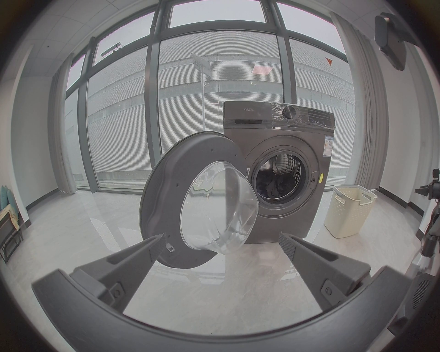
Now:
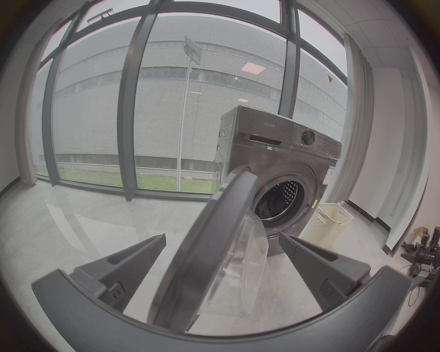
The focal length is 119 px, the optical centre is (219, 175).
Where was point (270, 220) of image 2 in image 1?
[278, 199]
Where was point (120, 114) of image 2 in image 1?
[149, 128]
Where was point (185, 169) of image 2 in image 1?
hidden
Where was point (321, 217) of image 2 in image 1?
[339, 198]
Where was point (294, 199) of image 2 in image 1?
[300, 177]
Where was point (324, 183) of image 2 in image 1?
[325, 154]
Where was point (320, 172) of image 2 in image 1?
[315, 143]
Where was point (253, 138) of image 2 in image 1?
[237, 121]
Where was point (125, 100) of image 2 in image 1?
[151, 117]
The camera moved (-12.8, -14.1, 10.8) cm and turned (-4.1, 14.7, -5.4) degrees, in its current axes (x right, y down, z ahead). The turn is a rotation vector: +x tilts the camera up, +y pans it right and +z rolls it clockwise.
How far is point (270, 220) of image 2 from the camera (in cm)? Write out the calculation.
Match in image 1: (278, 199)
Lens distortion: too large to triangulate
Estimated depth ≈ 62.2 cm
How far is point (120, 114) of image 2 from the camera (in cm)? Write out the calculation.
Match in image 1: (149, 128)
Lens distortion: too large to triangulate
Estimated depth ≈ 72.3 cm
